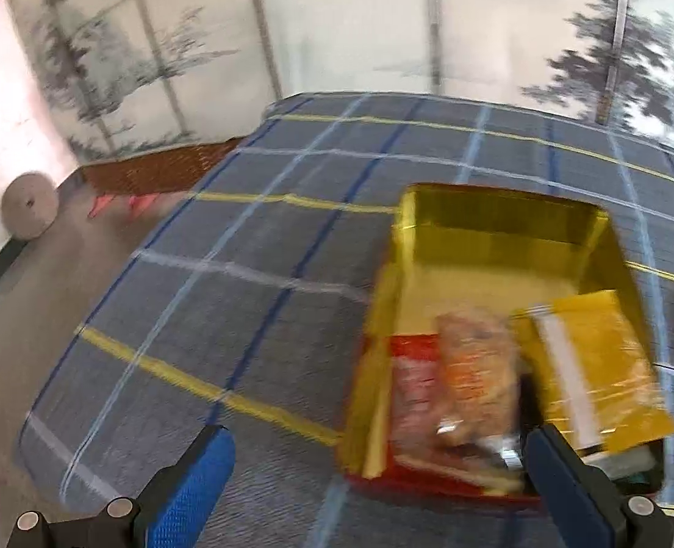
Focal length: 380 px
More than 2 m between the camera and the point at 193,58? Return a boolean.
False
